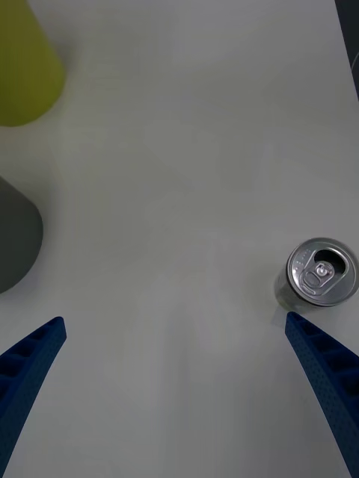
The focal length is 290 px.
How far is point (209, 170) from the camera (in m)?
0.380
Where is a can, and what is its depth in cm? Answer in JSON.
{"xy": [315, 272], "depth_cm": 21.8}
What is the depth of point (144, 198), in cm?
38.7
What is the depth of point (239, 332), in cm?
31.2
